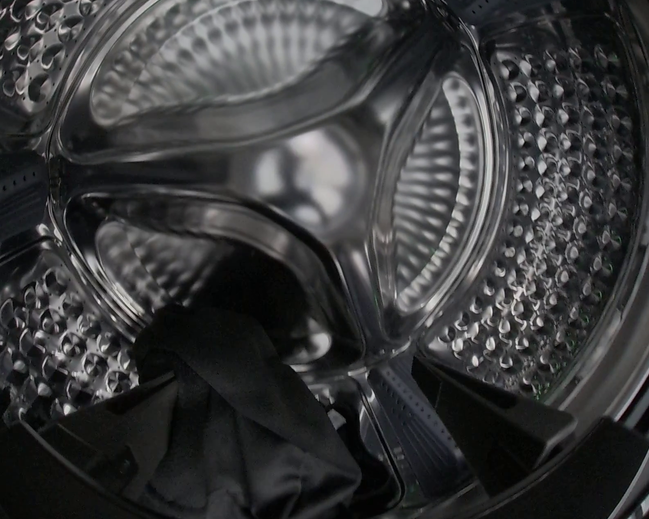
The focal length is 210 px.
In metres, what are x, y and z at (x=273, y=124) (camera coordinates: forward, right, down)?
(0.128, -0.034, -0.093)

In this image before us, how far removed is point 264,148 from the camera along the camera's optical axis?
5.29 inches

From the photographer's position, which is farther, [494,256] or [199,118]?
[494,256]

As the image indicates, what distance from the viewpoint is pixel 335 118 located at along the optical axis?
13.6 cm

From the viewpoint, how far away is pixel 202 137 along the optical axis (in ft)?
0.40

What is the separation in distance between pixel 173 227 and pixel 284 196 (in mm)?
98

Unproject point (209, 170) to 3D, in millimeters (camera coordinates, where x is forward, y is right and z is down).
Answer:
(135, -83, -65)

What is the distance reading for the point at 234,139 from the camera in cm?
12.8

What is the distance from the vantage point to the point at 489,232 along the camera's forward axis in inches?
8.96

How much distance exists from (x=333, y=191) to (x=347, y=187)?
1.1 centimetres

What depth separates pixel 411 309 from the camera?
0.26m

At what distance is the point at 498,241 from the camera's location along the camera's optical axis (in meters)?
0.23

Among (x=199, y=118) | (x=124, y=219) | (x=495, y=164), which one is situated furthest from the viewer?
(x=495, y=164)

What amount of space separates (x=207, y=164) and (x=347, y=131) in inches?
4.11

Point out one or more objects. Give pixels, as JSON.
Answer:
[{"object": "crumpled black garment", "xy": [243, 433]}]

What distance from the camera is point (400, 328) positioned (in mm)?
264

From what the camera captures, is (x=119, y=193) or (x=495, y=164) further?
(x=495, y=164)

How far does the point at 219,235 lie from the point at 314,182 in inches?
3.43
